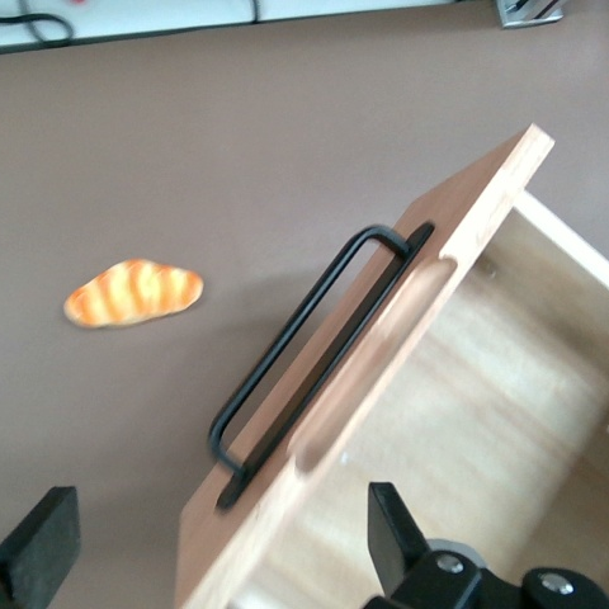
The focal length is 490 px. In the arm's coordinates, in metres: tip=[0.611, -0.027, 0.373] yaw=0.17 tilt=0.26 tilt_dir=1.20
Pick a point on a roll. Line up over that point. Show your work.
Roll: at (133, 292)
Where the gripper would land: (196, 380)
Offset right in the image ≈ -0.063 m
Offset up in the image ≈ 0.091 m
Image right, in the arm's axes = (cos(yaw), sin(yaw)) = (cos(0.17), sin(0.17)) = (0.986, 0.169)
Image up, in the arm's axes = (-sin(yaw), cos(yaw)) = (-0.169, 0.986)
Move = offset right × image right + offset up × image up = -0.063 × (0.986, 0.169) + 0.091 × (-0.169, 0.986) = (-0.077, 0.079) m
New position = tip + move = (0.611, -0.027) + (-0.077, 0.079) = (0.534, 0.052) m
Length of the move = √((-0.077)² + 0.079²) = 0.110 m
Lined up before the move (within 0.02 m)? 0.110 ≥ 0.02, so no
